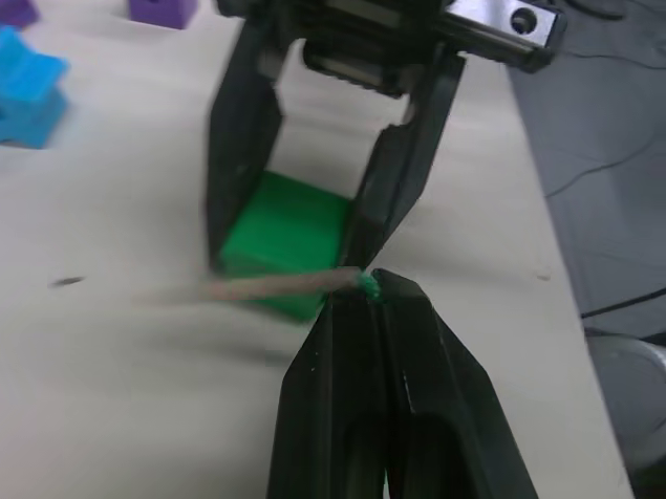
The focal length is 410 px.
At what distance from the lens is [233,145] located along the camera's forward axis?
0.361 feet

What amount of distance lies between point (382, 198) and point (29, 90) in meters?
0.128

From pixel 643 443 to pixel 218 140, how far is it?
0.926 ft

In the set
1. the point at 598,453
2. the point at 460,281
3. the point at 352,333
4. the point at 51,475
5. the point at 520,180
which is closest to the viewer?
the point at 352,333

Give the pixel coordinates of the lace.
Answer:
(366, 282)

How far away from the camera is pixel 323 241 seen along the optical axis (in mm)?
111

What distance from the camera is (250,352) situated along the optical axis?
11.7 cm

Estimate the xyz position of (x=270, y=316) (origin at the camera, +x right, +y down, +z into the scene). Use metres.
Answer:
(-0.019, 0.020, 0.125)

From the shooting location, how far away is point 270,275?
10.8 centimetres

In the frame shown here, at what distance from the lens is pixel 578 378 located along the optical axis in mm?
127

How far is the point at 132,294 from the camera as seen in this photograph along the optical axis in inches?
4.81

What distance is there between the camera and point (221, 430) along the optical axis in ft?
0.337

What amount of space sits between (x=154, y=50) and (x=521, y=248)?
19.6 cm

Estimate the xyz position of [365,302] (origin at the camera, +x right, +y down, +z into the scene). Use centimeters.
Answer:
(0.6, 1.0, 8.0)

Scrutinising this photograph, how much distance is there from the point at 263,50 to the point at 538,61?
2.88 inches

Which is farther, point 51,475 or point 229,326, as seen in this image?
point 229,326

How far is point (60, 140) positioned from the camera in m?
0.157

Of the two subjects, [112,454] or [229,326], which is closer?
[112,454]
